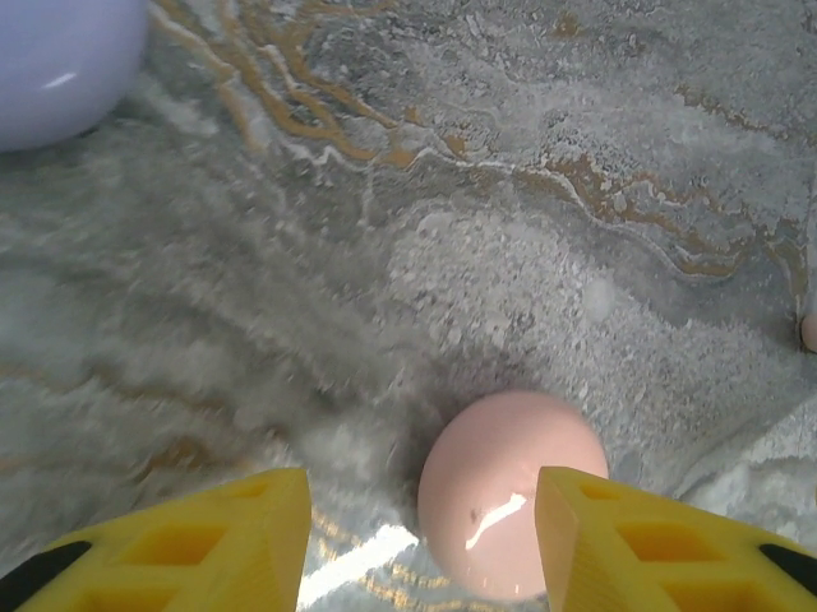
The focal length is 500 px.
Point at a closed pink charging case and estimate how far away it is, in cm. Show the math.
Location: (511, 491)
Opposite edges: (454, 581), (555, 397)
Size in the image = √((555 - 454)² + (581 - 397)²) = 210 px
Actual size ≈ 4.7 cm
Distance = focal length · actual size / size in the image = 500 · 4.7 / 210 = 11.2 cm
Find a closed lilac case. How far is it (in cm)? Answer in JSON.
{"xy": [58, 58], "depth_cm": 7.4}
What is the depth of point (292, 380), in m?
0.109
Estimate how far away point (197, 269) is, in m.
0.099
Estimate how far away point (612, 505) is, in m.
0.075
